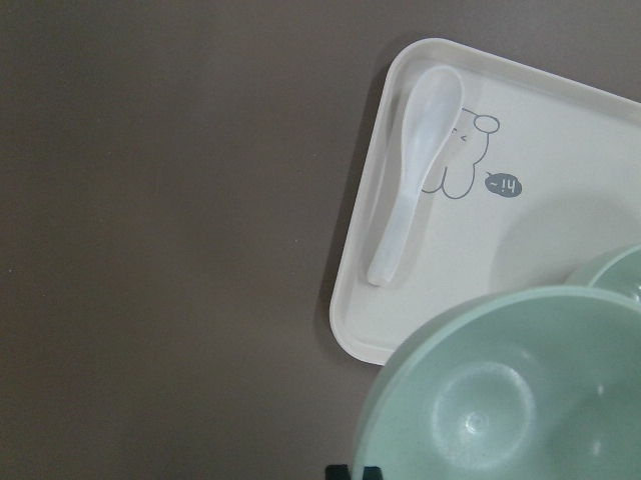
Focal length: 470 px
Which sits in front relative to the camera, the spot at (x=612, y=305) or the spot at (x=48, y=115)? The spot at (x=612, y=305)
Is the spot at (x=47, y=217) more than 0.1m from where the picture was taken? Yes
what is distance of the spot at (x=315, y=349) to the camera 0.320m
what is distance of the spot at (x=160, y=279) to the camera 0.302m
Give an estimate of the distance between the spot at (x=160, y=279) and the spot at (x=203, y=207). 0.054m
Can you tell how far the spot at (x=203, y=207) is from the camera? 0.303m
